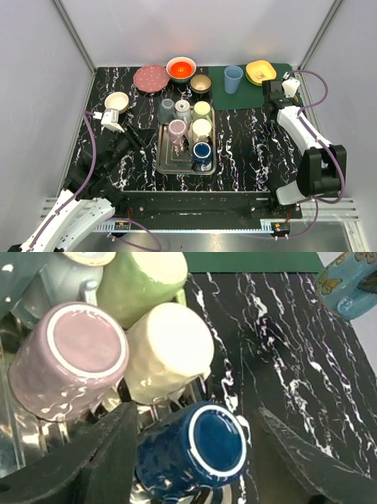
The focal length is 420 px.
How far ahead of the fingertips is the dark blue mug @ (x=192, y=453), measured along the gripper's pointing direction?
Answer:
About 3.9 inches.
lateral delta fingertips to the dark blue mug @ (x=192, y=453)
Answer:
Looks like 0.3 inches to the left.
